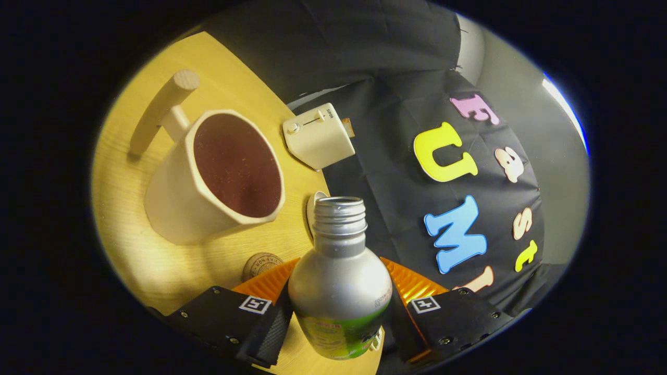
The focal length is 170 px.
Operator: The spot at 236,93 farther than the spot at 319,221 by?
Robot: 165 mm
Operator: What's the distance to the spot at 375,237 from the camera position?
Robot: 666 mm
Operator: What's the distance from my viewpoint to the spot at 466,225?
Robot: 595 mm
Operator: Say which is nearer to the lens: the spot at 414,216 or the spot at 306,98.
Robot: the spot at 414,216
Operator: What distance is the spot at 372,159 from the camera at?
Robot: 726 mm
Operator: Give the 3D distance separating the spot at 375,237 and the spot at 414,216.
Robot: 186 mm
